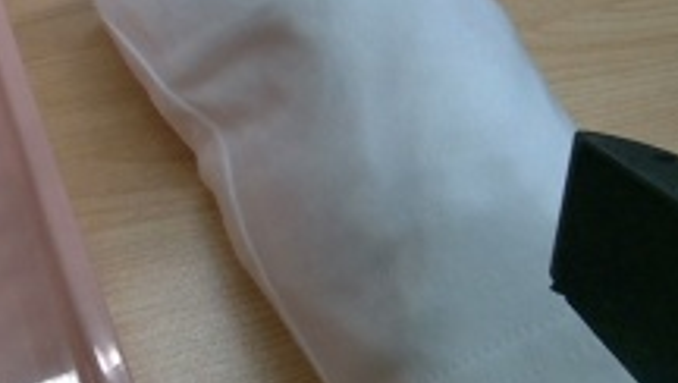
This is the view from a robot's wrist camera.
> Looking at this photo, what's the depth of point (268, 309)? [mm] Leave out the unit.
209
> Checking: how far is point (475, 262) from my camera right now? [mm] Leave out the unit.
137
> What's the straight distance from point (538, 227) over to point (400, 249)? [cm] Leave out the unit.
2.6
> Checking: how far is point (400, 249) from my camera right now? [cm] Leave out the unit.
14.1
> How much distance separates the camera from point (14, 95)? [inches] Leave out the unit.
5.2
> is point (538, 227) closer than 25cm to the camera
yes
